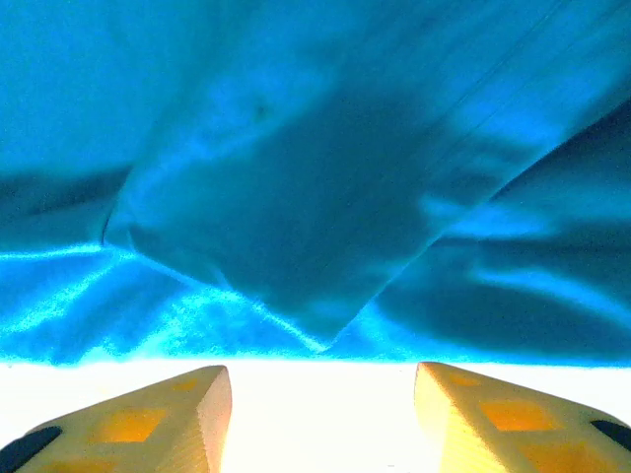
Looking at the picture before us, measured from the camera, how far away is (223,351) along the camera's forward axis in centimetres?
14.3

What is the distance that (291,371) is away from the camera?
0.147 meters

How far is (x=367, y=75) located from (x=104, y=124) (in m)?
0.092

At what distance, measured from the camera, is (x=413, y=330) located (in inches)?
4.39

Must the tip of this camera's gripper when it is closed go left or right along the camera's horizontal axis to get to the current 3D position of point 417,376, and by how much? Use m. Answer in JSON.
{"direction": "right", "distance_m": 0.022}

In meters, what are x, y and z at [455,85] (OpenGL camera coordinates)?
(0.030, 0.033, -0.084)

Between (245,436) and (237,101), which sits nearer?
(237,101)

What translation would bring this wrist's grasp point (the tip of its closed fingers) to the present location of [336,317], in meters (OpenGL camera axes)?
(0.004, 0.013, -0.014)

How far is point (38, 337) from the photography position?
0.173 meters

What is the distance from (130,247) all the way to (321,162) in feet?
0.220

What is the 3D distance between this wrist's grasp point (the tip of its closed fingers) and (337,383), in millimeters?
52

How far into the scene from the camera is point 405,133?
9.2 centimetres

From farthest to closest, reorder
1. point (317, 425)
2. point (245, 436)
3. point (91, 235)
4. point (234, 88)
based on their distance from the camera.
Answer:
1. point (245, 436)
2. point (317, 425)
3. point (91, 235)
4. point (234, 88)

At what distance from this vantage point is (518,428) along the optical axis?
0.072 metres

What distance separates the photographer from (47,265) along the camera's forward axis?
152 mm

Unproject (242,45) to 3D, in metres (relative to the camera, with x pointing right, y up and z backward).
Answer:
(-0.019, 0.048, -0.097)

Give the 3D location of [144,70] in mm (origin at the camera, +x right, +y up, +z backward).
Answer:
(-53, 50, -115)

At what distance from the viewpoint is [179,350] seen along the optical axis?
14.9 cm

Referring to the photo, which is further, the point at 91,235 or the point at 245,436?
the point at 245,436

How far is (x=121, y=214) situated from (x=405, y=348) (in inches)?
3.83

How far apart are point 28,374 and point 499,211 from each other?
275mm

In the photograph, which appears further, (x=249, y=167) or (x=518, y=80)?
(x=249, y=167)

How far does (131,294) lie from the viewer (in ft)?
0.487

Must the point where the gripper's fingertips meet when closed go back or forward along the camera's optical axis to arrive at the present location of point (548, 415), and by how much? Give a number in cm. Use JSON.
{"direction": "back", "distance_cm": 2.7}

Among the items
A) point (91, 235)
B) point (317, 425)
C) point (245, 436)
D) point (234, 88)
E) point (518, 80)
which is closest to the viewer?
point (518, 80)

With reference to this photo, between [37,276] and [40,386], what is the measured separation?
119mm

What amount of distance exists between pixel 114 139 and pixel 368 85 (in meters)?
0.089
